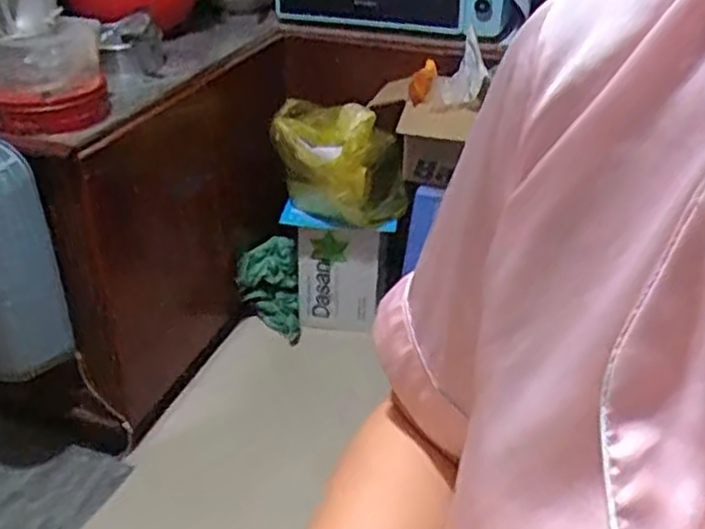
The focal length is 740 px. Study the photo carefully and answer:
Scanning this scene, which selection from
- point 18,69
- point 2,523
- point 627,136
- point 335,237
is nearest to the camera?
point 627,136

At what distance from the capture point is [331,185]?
1.730 meters

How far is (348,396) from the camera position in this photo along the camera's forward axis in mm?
2155

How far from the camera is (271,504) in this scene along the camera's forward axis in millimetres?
2027

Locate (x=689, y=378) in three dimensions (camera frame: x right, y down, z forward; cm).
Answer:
(9.7, 3.3, 21.3)

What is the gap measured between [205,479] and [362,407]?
520 mm

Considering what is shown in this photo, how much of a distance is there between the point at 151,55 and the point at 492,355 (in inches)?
60.34

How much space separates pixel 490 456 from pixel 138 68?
150.9 cm

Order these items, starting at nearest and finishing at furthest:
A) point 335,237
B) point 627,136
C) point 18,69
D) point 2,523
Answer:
point 627,136 → point 18,69 → point 2,523 → point 335,237

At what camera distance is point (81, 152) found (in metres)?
1.449

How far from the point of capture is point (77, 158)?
4.740ft

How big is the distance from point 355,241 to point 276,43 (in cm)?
55.8

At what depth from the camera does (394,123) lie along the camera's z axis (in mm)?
1703

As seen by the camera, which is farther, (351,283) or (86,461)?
(351,283)

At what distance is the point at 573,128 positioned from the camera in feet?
0.792

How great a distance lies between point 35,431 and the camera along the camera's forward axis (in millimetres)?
1895

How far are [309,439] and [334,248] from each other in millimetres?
545

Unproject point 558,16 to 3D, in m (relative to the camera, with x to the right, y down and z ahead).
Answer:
(0.070, -0.084, 0.252)

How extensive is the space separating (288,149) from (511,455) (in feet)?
5.176

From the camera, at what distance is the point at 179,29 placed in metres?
1.701

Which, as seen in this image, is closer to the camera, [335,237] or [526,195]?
[526,195]

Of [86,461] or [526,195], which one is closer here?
[526,195]

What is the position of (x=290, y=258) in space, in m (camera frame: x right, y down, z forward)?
(-0.177, -0.018, 2.098)
